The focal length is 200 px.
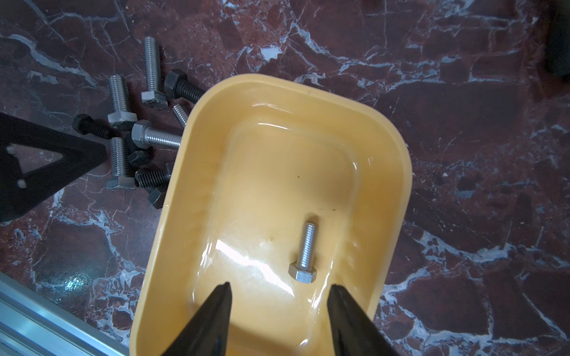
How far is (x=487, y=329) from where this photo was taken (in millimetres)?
199

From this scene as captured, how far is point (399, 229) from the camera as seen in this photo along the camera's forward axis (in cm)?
13.7

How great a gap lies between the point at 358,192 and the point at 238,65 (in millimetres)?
172

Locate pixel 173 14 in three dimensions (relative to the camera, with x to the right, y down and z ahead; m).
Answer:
(-0.111, -0.164, 0.213)

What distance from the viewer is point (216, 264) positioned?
8.22 inches

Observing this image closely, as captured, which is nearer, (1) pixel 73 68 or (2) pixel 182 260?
(2) pixel 182 260

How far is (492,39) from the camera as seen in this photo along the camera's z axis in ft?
0.64

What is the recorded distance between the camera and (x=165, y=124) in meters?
0.21

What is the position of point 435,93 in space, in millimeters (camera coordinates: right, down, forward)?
(156, -79, 198)

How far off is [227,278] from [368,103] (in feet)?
0.72

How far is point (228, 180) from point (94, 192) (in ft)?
0.50

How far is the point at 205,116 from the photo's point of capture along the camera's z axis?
14.9 cm

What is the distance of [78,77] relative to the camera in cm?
22.0

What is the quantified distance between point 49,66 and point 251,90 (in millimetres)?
251

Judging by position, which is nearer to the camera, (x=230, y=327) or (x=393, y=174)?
(x=393, y=174)

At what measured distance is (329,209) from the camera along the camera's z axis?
0.20m
